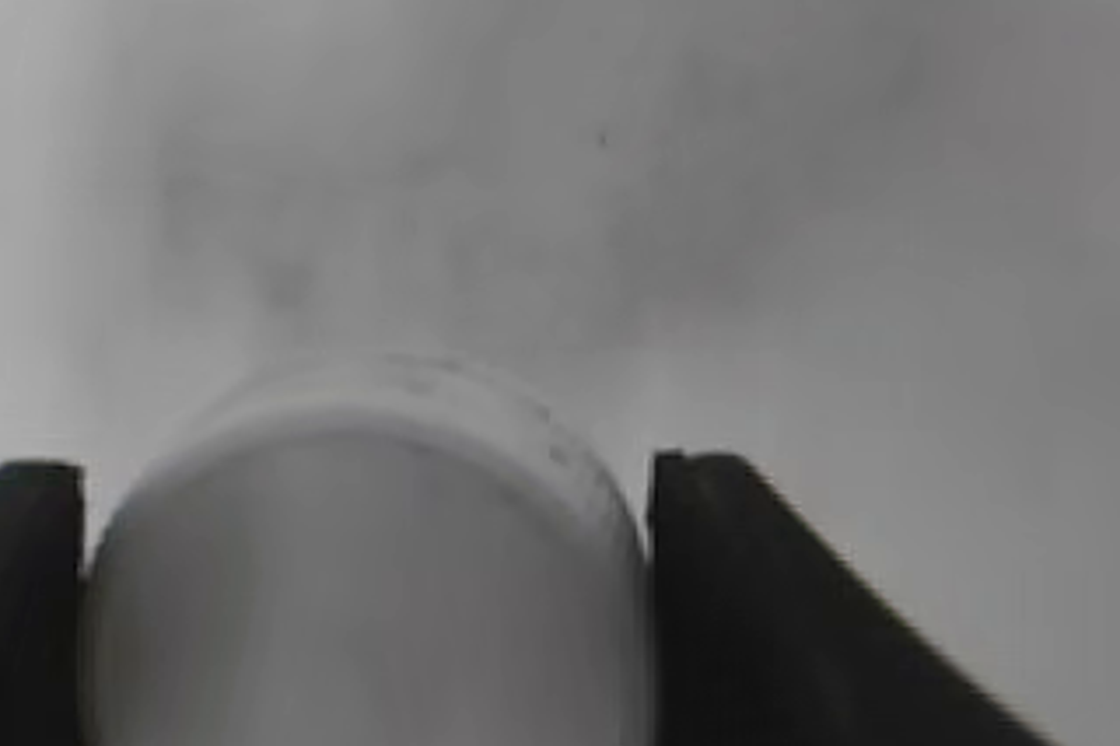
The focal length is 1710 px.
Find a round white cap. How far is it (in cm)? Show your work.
Location: (372, 660)
Opposite edges: (85, 668), (652, 668)
Apparent size = 652 − 85 = 567 px
Actual size ≈ 3.5 cm
Distance from the camera = focal length × actual size ÷ apparent size = 1710 × 3.5 ÷ 567 = 10.6 cm
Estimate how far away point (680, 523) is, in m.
0.107
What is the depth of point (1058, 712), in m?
0.143
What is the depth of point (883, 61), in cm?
13.6
